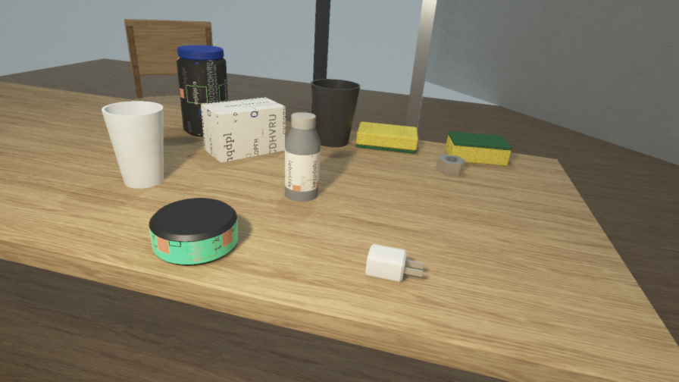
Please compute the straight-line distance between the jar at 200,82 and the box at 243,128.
Roughly 0.130 metres in a straight line.
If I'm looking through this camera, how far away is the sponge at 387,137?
The sponge at 387,137 sits about 0.719 metres away.
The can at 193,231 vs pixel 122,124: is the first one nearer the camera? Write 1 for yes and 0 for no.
1
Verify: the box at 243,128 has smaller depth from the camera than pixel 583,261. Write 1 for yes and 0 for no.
0
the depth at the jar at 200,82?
0.686 metres.
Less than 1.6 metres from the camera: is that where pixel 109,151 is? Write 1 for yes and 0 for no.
1
